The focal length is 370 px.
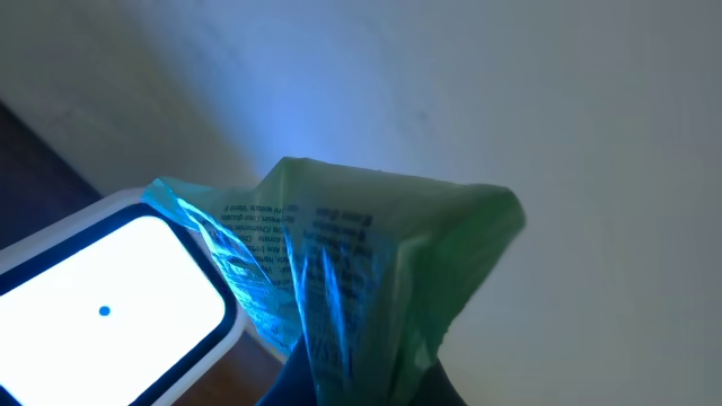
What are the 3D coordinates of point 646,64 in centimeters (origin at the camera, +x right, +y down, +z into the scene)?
(9.2, -4.3, 11.5)

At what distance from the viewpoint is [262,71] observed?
152mm

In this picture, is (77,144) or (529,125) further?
(77,144)

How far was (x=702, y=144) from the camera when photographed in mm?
124

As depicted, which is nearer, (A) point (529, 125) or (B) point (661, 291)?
(A) point (529, 125)

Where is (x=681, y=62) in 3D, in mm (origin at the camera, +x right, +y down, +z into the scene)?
(100, -43, 112)

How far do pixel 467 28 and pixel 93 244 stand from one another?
16.5cm

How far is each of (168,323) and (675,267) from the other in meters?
0.220

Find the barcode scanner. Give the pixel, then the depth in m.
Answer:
[113, 294], 0.150 m

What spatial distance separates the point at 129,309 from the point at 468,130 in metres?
0.158

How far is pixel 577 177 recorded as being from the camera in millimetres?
142

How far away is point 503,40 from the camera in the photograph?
12.1 centimetres

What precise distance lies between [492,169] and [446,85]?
4.0 centimetres

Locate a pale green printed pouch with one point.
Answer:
(372, 259)

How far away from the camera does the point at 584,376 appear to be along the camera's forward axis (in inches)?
8.16

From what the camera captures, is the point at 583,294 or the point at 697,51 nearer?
the point at 697,51

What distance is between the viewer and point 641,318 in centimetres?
17.3

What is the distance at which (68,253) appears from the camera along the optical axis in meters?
0.142

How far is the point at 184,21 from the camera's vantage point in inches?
5.79
